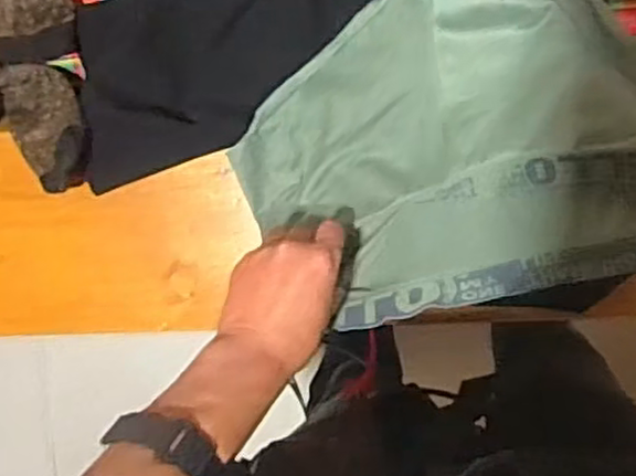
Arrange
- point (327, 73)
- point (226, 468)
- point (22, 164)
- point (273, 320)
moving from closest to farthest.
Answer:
point (226, 468) → point (273, 320) → point (327, 73) → point (22, 164)

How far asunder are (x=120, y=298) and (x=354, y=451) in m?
0.31

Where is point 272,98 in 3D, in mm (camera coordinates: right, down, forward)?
(-42, -130, 709)

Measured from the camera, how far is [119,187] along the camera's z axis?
29.59 inches

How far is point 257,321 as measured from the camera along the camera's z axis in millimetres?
570

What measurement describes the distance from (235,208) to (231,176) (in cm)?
3.1

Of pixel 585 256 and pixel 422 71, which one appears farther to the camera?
pixel 422 71

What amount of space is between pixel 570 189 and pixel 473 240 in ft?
0.32

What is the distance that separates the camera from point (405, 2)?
2.141 feet

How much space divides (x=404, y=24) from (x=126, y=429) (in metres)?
0.40

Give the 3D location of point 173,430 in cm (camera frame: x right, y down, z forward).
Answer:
(-8.9, 12.0, 49.2)

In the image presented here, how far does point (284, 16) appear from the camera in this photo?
69.2cm

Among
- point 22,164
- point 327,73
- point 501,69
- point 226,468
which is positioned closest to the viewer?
point 226,468

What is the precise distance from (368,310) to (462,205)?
0.405 ft

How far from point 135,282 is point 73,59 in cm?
23.2

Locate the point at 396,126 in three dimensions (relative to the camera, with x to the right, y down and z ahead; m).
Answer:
(0.070, -0.099, 0.667)

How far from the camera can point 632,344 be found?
718 millimetres

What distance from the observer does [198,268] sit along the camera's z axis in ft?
2.48

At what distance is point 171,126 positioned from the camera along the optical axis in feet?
2.40

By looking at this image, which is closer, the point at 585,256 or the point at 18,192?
the point at 585,256

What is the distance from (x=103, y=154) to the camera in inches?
29.23

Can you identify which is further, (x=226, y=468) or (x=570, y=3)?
(x=570, y=3)

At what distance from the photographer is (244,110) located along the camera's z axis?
721 millimetres
